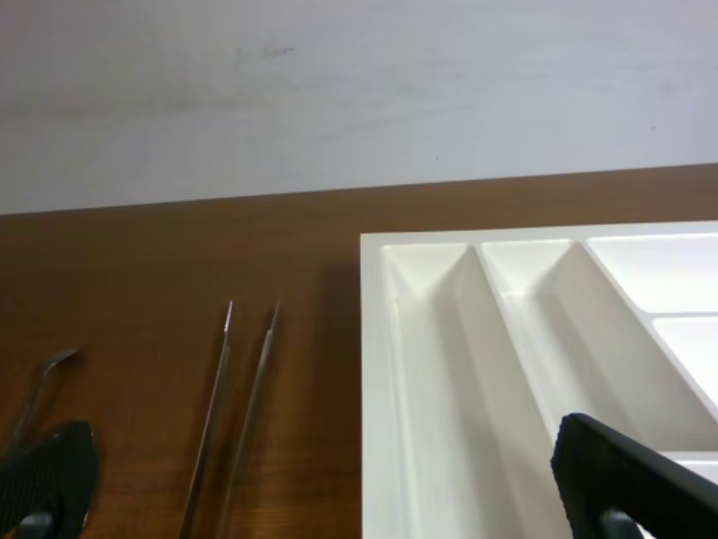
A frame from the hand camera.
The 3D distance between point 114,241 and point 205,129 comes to one hundred sixty-eight millimetres.
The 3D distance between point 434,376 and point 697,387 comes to one hundred forty-eight millimetres.
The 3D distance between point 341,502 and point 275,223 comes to three hundred forty-seven millimetres.
